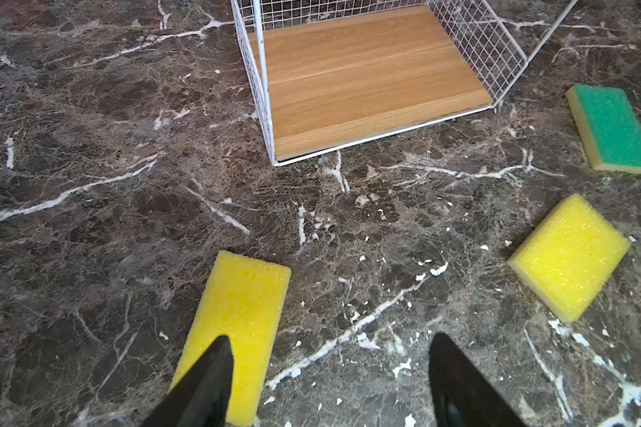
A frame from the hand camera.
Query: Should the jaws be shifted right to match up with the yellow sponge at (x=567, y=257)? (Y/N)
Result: Y
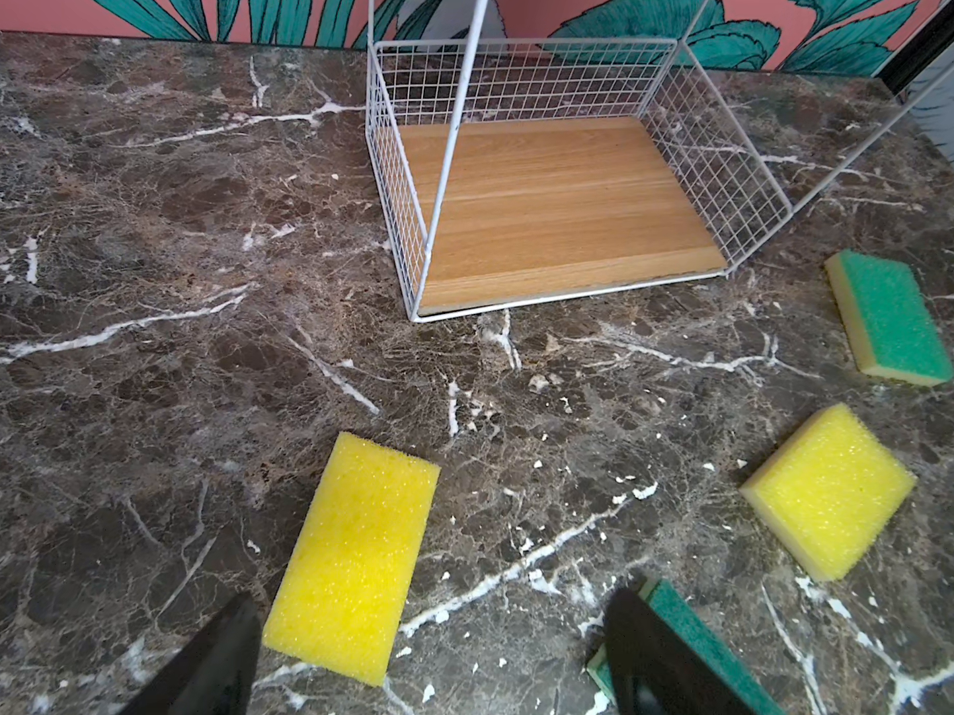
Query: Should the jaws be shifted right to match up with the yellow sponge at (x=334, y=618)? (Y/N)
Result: N
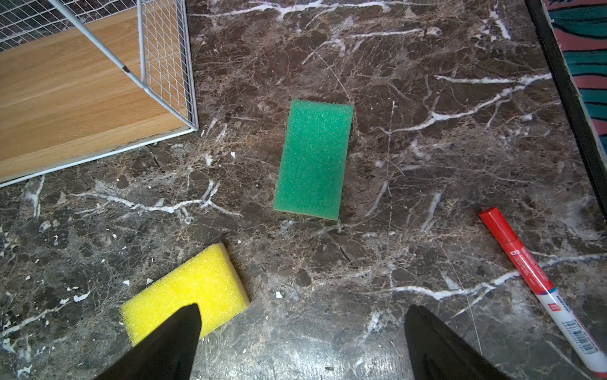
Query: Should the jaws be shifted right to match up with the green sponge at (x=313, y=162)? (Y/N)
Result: Y
